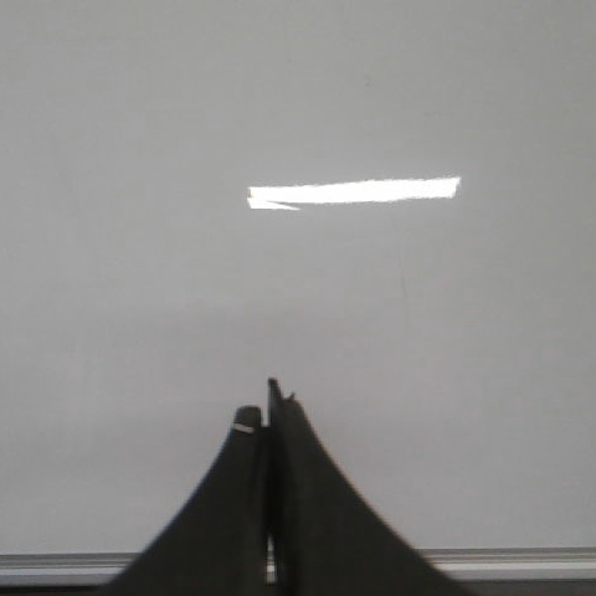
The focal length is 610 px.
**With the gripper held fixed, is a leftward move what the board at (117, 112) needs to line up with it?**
nope

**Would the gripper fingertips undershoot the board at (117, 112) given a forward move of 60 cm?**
nope

